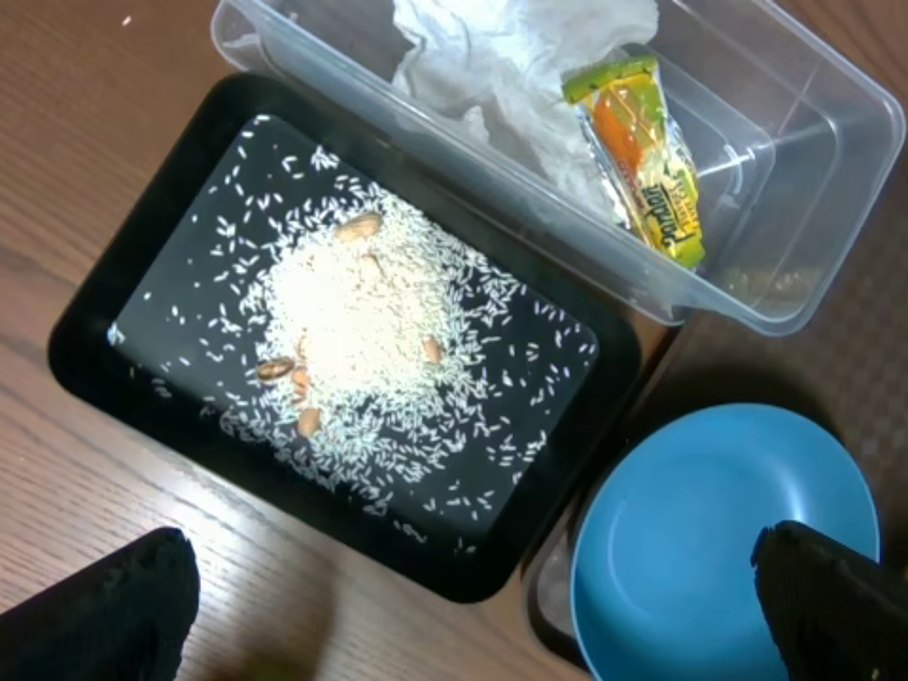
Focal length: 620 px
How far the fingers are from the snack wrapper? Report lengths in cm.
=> ~30.1 centimetres.
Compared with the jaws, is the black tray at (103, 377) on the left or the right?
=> Left.
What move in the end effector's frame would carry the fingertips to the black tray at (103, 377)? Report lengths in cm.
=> Left: 20.0 centimetres, down: 9.1 centimetres, forward: 21.8 centimetres.
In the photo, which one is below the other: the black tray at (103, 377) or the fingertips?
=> The fingertips.
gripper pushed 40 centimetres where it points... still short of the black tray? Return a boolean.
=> False
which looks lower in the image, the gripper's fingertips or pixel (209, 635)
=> Pixel (209, 635).
